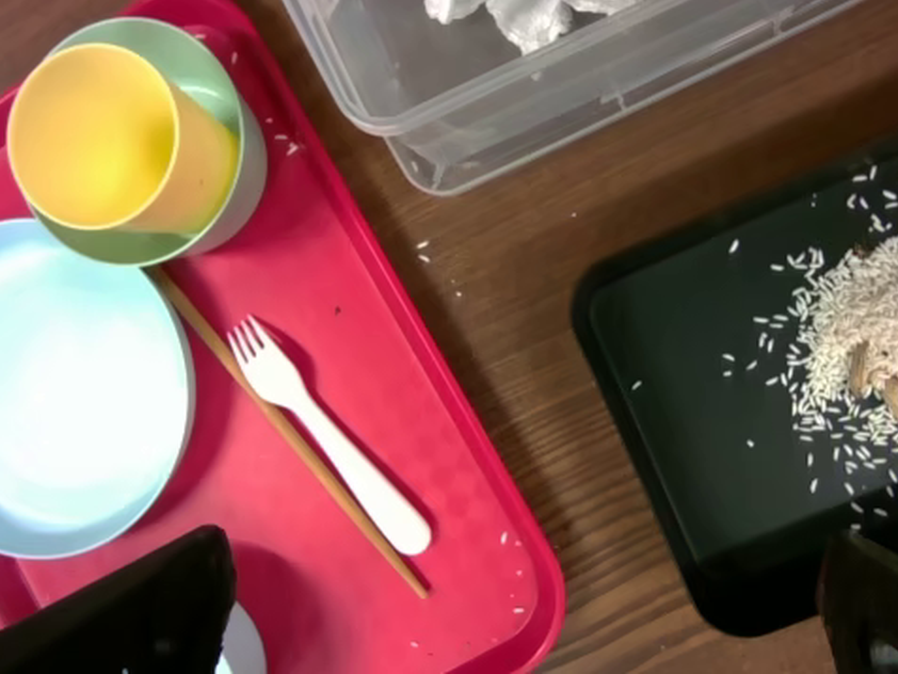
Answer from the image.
Scanning the image from right to left, would you reach the yellow cup @ (123,155) before or after the gripper? After.
If this photo were flipped horizontally, would the yellow cup @ (123,155) appear on the left or right side of the gripper? Right.
